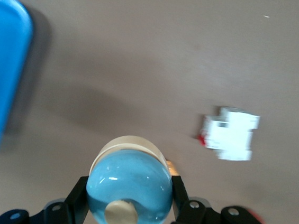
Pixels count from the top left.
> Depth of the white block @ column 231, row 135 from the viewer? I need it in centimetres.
~31.1 centimetres.
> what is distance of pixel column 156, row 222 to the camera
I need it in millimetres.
~128 millimetres.
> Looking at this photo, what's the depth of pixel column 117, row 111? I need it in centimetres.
~34.2 centimetres.
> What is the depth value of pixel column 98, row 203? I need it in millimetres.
~122 millimetres.
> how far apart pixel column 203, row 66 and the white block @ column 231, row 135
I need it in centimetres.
~11.4 centimetres.
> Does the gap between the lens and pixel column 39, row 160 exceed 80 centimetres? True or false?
False.
